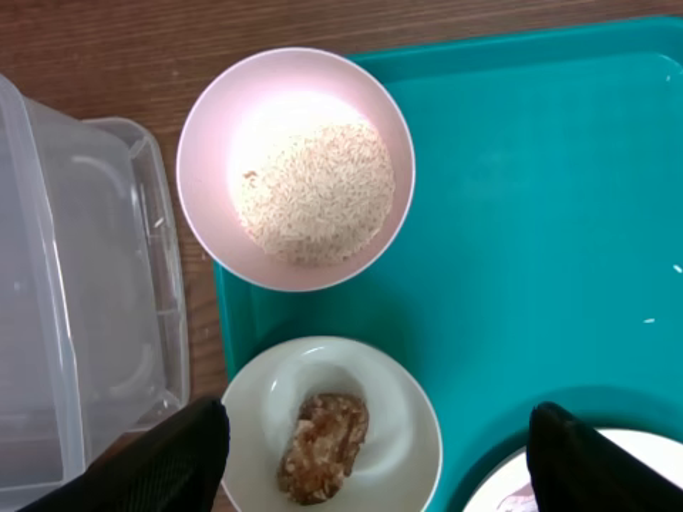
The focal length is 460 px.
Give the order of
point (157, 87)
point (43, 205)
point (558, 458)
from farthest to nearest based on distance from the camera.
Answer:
1. point (157, 87)
2. point (43, 205)
3. point (558, 458)

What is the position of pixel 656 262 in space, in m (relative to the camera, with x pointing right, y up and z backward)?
(0.184, -0.004, -0.253)

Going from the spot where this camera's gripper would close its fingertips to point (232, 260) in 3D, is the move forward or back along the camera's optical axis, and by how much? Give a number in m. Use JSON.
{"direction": "forward", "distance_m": 0.148}

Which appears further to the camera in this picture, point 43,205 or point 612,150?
point 612,150

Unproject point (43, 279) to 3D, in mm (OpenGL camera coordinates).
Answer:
(-118, -9, -194)

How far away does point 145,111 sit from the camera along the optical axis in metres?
0.291

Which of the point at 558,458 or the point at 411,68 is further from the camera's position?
the point at 411,68

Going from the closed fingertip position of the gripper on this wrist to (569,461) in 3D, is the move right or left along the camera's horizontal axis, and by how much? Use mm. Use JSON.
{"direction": "right", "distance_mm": 31}

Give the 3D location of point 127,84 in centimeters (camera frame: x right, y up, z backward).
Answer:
(-13.0, 10.4, -29.2)

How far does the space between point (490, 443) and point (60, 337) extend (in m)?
0.233

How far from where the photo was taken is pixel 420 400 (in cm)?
23.6

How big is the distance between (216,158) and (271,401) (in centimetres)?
13.7

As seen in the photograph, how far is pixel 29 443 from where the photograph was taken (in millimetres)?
310

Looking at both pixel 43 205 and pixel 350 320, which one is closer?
pixel 43 205

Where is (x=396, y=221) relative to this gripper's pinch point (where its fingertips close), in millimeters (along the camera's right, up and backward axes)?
(20, 51, -131)

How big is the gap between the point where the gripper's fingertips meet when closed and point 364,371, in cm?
18.1

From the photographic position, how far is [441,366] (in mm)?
275

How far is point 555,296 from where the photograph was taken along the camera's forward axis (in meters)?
0.263

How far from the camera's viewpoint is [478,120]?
0.262 metres

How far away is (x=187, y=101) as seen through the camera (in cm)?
28.8

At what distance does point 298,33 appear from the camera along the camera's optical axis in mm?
276

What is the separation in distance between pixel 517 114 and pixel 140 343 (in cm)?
26.1

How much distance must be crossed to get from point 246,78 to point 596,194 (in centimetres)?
20.3

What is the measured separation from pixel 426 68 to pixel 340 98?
5.6 cm

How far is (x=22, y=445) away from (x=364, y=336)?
23.3cm

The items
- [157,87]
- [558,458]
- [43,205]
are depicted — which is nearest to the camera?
[558,458]

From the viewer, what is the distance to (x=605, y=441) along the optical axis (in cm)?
7.1
